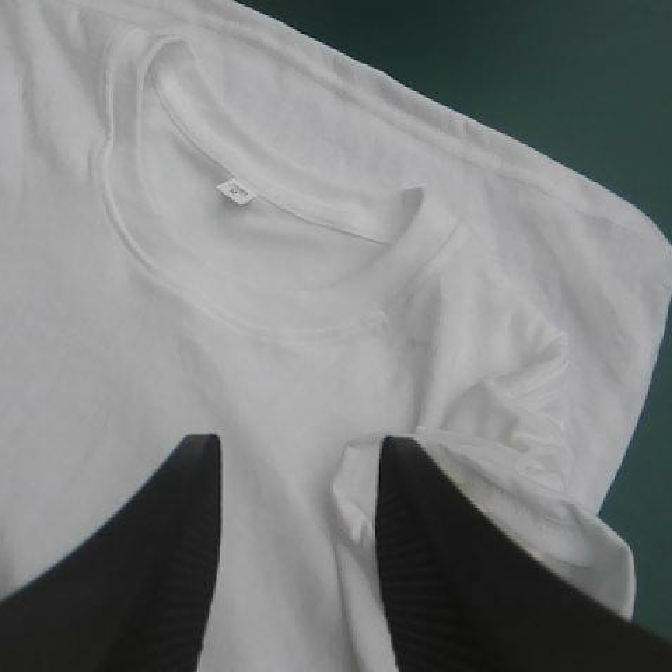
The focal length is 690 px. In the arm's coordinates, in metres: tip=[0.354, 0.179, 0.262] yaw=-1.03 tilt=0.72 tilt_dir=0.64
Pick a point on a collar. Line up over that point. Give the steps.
Collar: pixel (282, 311)
Where the gripper would land: (326, 528)
Gap right in the image ≈ -0.021 m
Gap up in the image ≈ 0.094 m
Image right, in the arm's axes = (cos(yaw), sin(yaw)) = (cos(-1.03), sin(-1.03)) = (0.515, -0.857)
Image up, in the arm's axes = (-sin(yaw), cos(yaw)) = (0.857, 0.515)
Move = gap right × image right + gap up × image up = -0.021 × (0.515, -0.857) + 0.094 × (0.857, 0.515) = (0.070, 0.066) m
Goal = tip + move = (0.354, 0.179) + (0.070, 0.066) = (0.424, 0.245) m
Length of the move = √(0.070² + 0.066²) = 0.096 m
Lined up before moving (within 0.02 m)? 0.096 ≥ 0.02, so no
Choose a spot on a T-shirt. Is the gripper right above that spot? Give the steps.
T-shirt: pixel (123, 279)
Where the gripper would land: (326, 528)
Gap right in the image ≈ -0.095 m
Gap up in the image ≈ 0.110 m
Image right, in the arm's axes = (cos(yaw), sin(yaw)) = (cos(-1.03), sin(-1.03)) = (0.515, -0.857)
Image up, in the arm's axes = (-sin(yaw), cos(yaw)) = (0.857, 0.515)
Move = gap right × image right + gap up × image up = -0.095 × (0.515, -0.857) + 0.110 × (0.857, 0.515) = (0.045, 0.138) m
Goal = tip + move = (0.354, 0.179) + (0.045, 0.138) = (0.399, 0.317) m
Length of the move = √(0.045² + 0.138²) = 0.145 m
Lined up (within 0.02 m)? 0.145 ≥ 0.02, so no
